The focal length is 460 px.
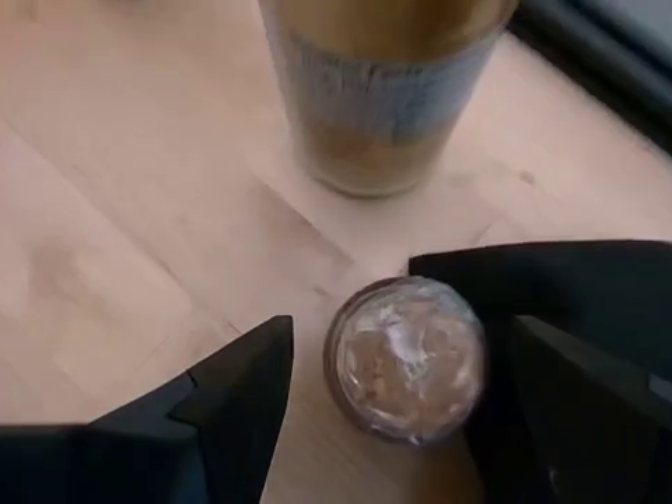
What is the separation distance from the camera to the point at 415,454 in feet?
0.481

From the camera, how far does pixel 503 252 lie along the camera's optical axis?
0.134 metres

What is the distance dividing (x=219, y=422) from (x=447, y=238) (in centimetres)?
11.7

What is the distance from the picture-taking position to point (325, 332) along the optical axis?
0.157 meters

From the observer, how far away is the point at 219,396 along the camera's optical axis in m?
0.066

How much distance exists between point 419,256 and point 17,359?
0.460 feet

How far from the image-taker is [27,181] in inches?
6.72

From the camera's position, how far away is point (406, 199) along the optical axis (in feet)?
0.544

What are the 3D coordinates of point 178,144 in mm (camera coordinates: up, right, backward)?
(40, -58, -172)

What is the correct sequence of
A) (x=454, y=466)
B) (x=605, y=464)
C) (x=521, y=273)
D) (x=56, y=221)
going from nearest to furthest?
1. (x=605, y=464)
2. (x=521, y=273)
3. (x=454, y=466)
4. (x=56, y=221)

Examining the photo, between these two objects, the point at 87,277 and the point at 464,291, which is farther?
the point at 87,277

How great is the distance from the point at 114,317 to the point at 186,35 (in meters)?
0.112

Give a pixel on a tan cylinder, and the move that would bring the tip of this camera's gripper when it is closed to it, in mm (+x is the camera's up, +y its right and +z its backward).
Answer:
(378, 91), offset (54, -7, 11)

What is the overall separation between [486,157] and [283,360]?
0.377ft

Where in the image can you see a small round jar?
(408, 356)

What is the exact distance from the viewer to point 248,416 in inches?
2.97

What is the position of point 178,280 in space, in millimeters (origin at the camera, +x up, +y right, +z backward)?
(-10, -55, -162)

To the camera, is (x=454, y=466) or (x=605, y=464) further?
(x=454, y=466)

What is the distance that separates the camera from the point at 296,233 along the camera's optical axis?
16.4 cm
